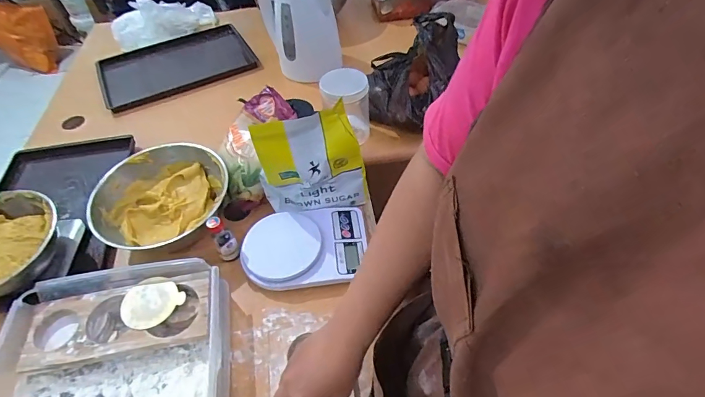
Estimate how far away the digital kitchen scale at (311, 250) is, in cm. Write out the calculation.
Edge pixels: (239, 254), (367, 243)
Real size ≈ 20.6 cm
Size in the image = √((367 − 239)² + (254 − 243)²) = 128 px
Focal length ≈ 410 px
Depth = focal length × real size ÷ size in the image = 410 × 20.6 ÷ 128 = 66.0 cm
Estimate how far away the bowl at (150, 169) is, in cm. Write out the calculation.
Edge pixels: (89, 197), (225, 196)
Real size ≈ 23.2 cm
Size in the image = √((225 − 89)² + (197 − 196)²) = 136 px
Depth = focal length × real size ÷ size in the image = 410 × 23.2 ÷ 136 = 69.9 cm
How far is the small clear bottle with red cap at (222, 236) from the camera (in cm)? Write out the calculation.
Edge pixels: (213, 216), (233, 260)
Real size ≈ 7.7 cm
Size in the image = √((233 − 213)² + (260 − 216)²) = 48 px
Depth = focal length × real size ÷ size in the image = 410 × 7.7 ÷ 48 = 65.8 cm
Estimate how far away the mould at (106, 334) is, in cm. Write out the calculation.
Edge pixels: (26, 338), (207, 303)
Real size ≈ 26.3 cm
Size in the image = √((207 − 26)² + (338 − 303)²) = 184 px
Depth = focal length × real size ÷ size in the image = 410 × 26.3 ÷ 184 = 58.6 cm
